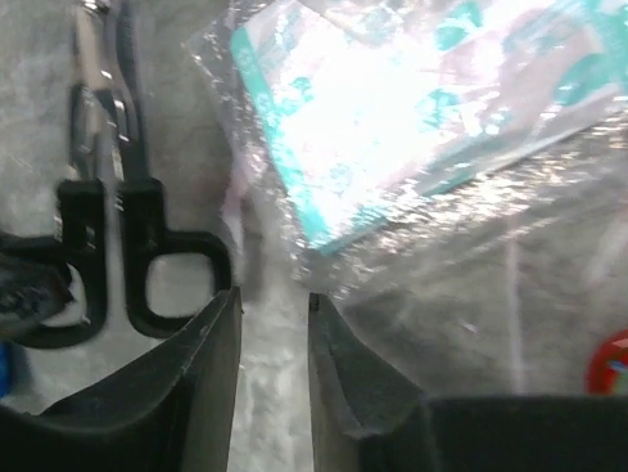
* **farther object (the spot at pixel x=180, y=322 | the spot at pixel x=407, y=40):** the spot at pixel x=180, y=322
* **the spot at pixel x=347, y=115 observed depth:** 14cm
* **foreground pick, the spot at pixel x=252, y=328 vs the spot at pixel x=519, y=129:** the spot at pixel x=519, y=129
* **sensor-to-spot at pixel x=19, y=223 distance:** 22cm
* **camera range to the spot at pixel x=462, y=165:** 13cm
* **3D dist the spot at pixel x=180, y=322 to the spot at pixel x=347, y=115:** 8cm
